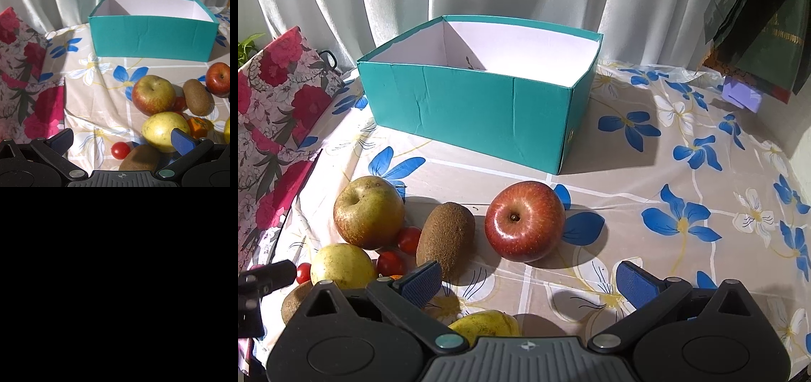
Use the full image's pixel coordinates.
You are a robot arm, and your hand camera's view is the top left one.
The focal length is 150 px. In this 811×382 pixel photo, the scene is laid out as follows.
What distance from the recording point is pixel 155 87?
22.3 cm

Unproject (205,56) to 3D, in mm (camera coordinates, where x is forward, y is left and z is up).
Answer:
(309, -214, 89)

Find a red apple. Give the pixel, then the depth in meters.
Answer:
(220, 79), 0.228 meters

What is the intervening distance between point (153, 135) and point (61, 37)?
1.442 ft

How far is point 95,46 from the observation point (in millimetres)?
349

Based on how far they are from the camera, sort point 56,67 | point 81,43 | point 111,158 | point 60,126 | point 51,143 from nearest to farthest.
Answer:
point 51,143 → point 111,158 → point 60,126 → point 56,67 → point 81,43

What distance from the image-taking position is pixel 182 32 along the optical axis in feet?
0.91

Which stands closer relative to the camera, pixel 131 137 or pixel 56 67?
pixel 131 137

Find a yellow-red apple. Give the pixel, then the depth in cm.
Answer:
[153,95], 21.2 cm

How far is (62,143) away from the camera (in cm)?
11.3

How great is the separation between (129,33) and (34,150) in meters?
0.29

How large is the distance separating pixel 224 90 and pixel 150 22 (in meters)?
0.19

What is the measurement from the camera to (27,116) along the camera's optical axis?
27.9 cm

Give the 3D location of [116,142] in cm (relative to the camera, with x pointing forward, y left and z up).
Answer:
(21.3, -0.2, -7.2)

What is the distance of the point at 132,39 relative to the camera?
314 millimetres

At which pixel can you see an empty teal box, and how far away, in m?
(152, 38), 0.304 m

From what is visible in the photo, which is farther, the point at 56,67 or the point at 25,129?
the point at 56,67

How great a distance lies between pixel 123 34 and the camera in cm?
31.0

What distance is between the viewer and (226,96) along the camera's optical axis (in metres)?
0.25

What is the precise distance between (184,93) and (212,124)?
78mm
